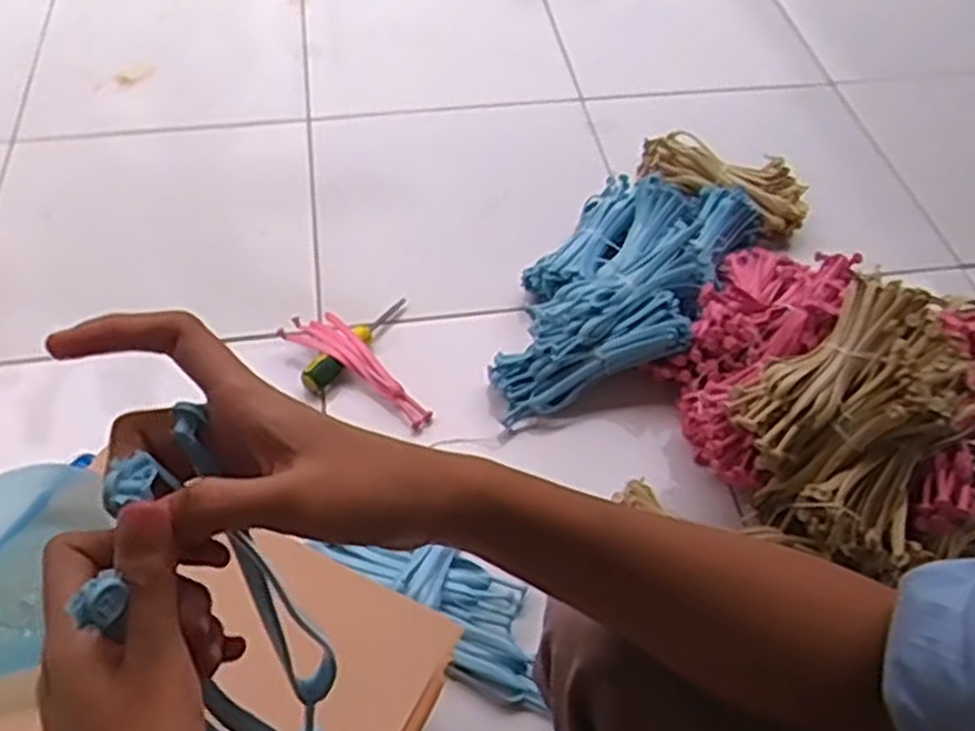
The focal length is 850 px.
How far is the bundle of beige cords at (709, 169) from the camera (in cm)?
109.0
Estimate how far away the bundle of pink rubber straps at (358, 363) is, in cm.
92.1
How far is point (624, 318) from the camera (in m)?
0.905
